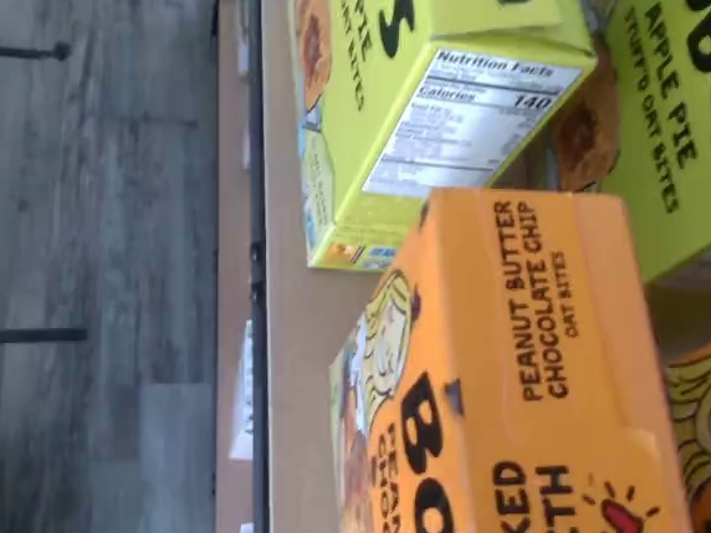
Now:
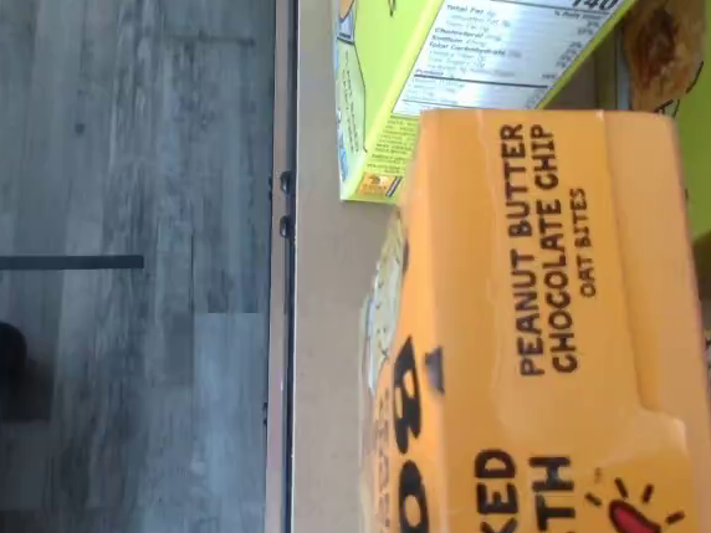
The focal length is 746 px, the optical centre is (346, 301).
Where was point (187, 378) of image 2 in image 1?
[132, 451]
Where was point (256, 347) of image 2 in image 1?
[203, 417]
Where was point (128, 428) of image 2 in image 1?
[71, 504]
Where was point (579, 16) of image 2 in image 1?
[519, 114]
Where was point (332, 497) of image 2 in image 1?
out of view
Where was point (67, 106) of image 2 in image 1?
[11, 182]
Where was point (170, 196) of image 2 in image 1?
[115, 270]
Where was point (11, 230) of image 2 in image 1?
out of view
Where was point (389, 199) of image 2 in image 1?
[353, 265]
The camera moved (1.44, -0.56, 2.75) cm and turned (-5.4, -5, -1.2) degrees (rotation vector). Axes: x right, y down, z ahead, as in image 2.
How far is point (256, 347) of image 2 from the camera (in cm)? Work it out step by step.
Match in image 1: (203, 417)
Lens distortion: small
With the camera's turn undone = (203, 417) rotated by (5.4, 5, 1.2) degrees = (269, 343)
Shift in x = 269 − 256 = 13 px
Pixels from centre = 269 − 346 = -77 px
Depth = (focal length × move right − pixels from centre × move ahead) / shift = (746 × 1.44 − (-77) × 2.75) / 13 = (1074.24 − (-211.75)) / 13 = 1285.99 / 13 = 98.9 cm
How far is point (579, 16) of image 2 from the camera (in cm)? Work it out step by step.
Match in image 1: (519, 114)
Lens distortion: small
With the camera's turn undone = (519, 114) rotated by (5.4, 5, 1.2) degrees = (600, 36)
Shift in x = 600 − 579 = 21 px
Pixels from centre = 600 − 346 = 254 px
Depth = (focal length × move right − pixels from centre × move ahead) / shift = (746 × 1.44 − 254 × 2.75) / 21 = (1074.24 − 698.5) / 21 = 375.74 / 21 = 17.9 cm
